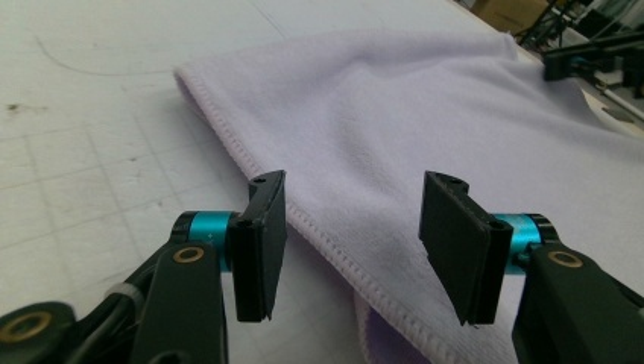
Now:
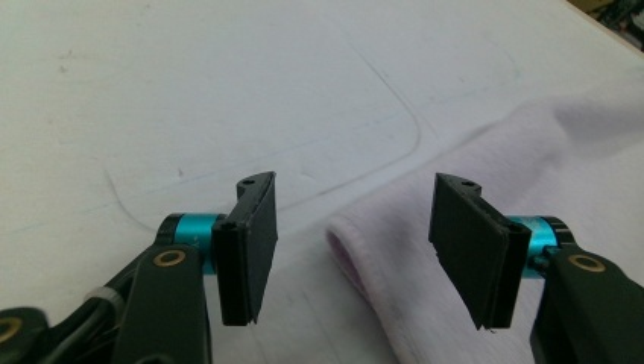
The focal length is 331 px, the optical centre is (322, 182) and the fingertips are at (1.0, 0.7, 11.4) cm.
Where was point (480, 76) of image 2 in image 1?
[350, 27]
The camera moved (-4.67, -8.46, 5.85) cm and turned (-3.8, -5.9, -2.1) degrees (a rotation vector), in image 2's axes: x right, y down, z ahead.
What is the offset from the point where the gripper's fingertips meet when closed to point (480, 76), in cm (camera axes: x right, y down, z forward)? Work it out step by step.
Match in image 1: (350, 27)
Lens distortion: small
With the camera's turn undone = (350, 27) rotated by (3.8, 5.9, 2.1) degrees = (393, -2)
Parallax in x = 393 − 480 = -87 px
Pixels from centre = 393 − 322 = 71 px
Depth = (focal length × move right − pixels from centre × move ahead) ÷ parallax = (331 × (-4.67) − 71 × 5.85) ÷ (-87) = (-1545.77 − 415.35) ÷ (-87) = -1961.12 ÷ (-87) = 22.5 cm
Right of the camera ≈ 10.9 cm
Down from the camera ≈ -7.3 cm
From the fingertips = (right, down, depth) − fingertips = (10.9, -7.3, 22.5) − (1.0, 0.7, 11.4) = (9.9, -8.0, 11.1) cm
Between the fingers? no
